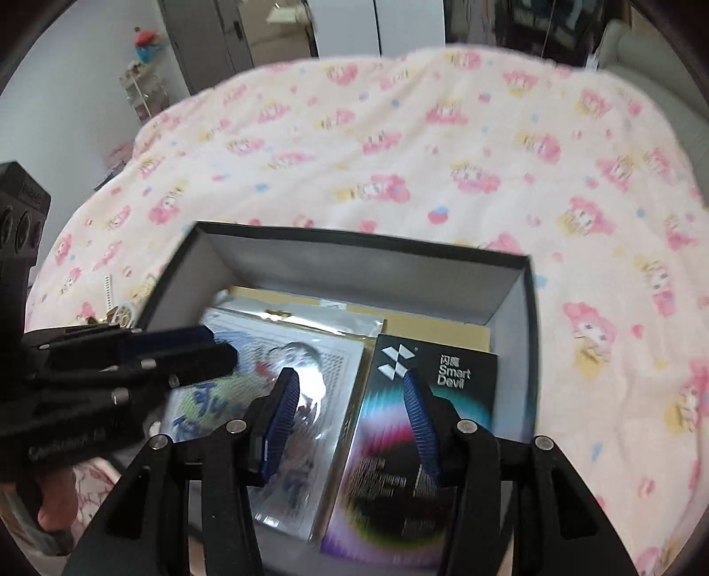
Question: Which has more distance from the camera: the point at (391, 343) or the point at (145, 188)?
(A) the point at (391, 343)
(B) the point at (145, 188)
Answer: (B)

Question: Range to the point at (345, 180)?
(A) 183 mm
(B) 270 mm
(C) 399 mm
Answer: (C)

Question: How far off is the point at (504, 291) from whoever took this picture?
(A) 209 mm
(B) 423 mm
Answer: (A)

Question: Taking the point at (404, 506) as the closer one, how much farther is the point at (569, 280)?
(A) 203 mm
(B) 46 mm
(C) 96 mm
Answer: (C)

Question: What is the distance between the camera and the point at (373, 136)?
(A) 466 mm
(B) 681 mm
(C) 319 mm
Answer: (A)

